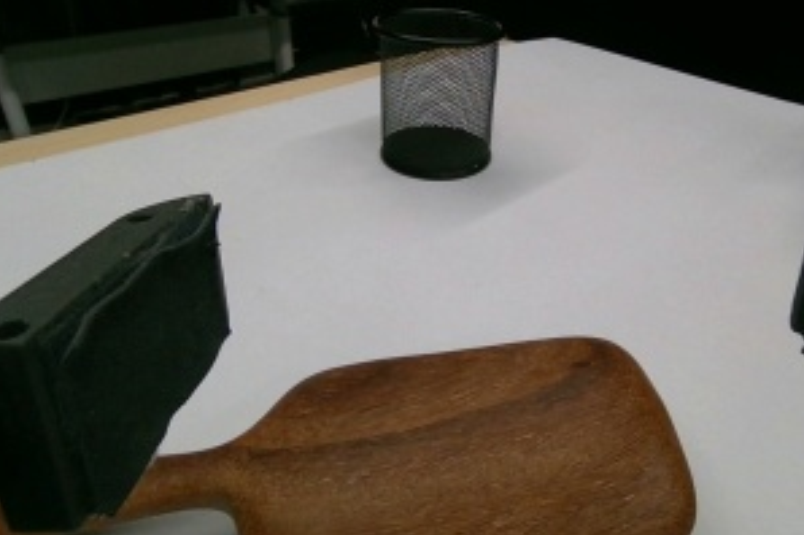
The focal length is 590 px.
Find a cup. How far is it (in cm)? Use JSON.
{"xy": [438, 41], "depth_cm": 35.7}
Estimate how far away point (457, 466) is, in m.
0.170
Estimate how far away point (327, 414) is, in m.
0.187
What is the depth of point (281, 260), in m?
0.319
